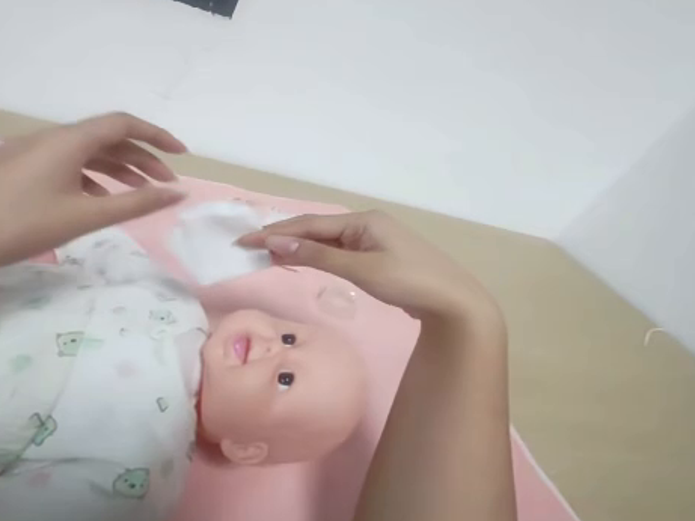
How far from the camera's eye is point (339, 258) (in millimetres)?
273

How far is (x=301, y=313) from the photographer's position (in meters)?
0.532

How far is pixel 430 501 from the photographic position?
26.3 centimetres

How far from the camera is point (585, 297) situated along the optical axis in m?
0.835

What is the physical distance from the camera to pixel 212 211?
0.908ft

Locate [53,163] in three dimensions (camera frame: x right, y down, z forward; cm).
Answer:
(-11.8, -5.1, 18.0)

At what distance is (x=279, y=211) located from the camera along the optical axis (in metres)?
0.573

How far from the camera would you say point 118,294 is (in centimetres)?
30.1

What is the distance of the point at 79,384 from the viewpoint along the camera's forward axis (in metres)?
0.247

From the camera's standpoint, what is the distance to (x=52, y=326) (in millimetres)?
256

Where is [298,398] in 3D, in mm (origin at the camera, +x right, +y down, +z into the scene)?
(-30, 101, 290)

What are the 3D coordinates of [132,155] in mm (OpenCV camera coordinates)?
(-115, -74, 244)
